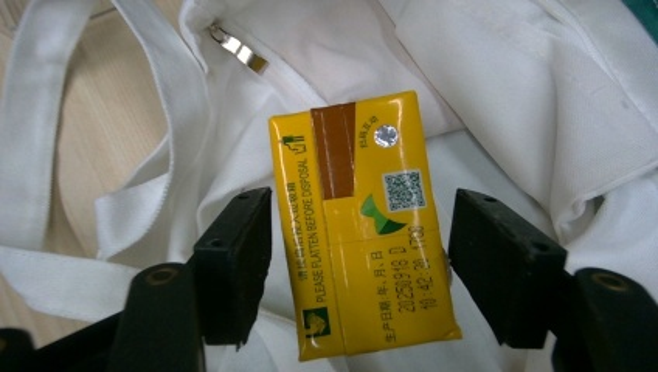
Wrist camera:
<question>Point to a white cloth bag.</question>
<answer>(x=545, y=101)</answer>
